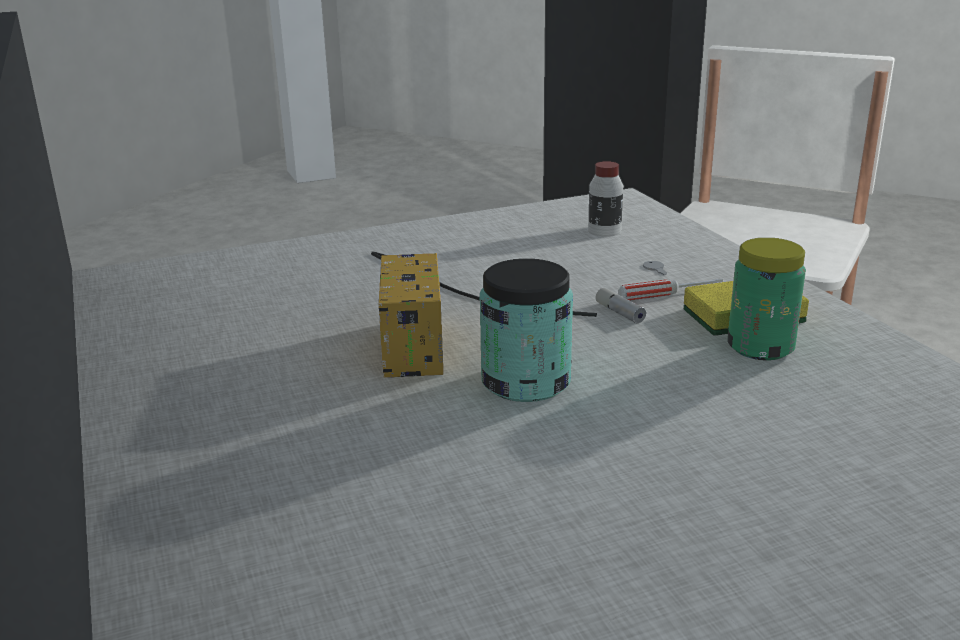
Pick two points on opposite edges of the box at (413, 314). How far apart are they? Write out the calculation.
Actual size ≈ 5.7 cm
Opposite edges: (379, 316), (440, 313)
Apparent size = √((440 − 379)² + (316 − 313)²) = 61 px
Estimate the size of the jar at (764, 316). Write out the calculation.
Actual size ≈ 11.9 cm
Opposite edges: (760, 359), (773, 238)
Apparent size = √((773 − 760)² + (359 − 238)²) = 122 px
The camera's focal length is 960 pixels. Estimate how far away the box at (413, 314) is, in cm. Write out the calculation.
Depth = focal length × actual size / apparent size = 960 × 5.7 / 61 = 89.7 cm
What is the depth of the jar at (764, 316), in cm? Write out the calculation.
Depth = focal length × actual size / apparent size = 960 × 11.9 / 122 = 93.6 cm
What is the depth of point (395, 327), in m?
0.909
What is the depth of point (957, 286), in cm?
311.0
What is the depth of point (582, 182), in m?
3.389
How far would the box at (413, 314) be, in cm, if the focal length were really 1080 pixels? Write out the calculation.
Depth = focal length × actual size / apparent size = 1080 × 5.7 / 61 = 100.9 cm
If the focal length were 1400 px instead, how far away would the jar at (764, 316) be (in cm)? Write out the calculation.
Depth = focal length × actual size / apparent size = 1400 × 11.9 / 122 = 136.6 cm
